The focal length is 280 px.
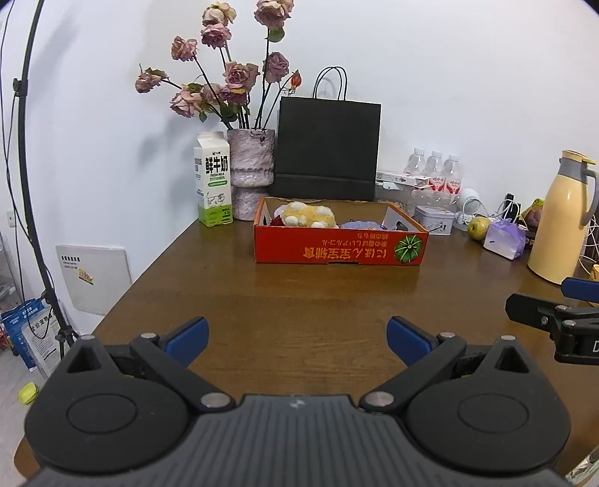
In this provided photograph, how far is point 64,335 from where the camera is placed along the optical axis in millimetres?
578

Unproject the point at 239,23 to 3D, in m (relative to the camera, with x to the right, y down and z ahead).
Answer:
(-0.172, -0.654, 0.603)

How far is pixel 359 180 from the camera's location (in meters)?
0.676

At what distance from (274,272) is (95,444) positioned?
0.439 meters

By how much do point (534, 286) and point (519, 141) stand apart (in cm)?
59.7

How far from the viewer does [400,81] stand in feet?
2.197

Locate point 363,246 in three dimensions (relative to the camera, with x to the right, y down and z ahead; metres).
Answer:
(0.117, -0.006, 0.494)

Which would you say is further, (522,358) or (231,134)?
(231,134)

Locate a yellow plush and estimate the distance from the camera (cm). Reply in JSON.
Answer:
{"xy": [307, 217], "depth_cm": 51.8}

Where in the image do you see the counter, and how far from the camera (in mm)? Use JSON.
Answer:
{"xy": [300, 292], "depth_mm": 419}

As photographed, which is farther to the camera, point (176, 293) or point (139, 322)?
point (176, 293)

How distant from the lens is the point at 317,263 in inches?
19.84

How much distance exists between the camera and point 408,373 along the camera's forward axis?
0.071 m

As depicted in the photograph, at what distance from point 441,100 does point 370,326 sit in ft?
2.398

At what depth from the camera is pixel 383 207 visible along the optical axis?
0.697 meters

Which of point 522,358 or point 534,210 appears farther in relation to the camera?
point 534,210

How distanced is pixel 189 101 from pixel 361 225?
46.5cm

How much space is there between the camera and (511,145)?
0.716 metres

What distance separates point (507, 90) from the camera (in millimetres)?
636
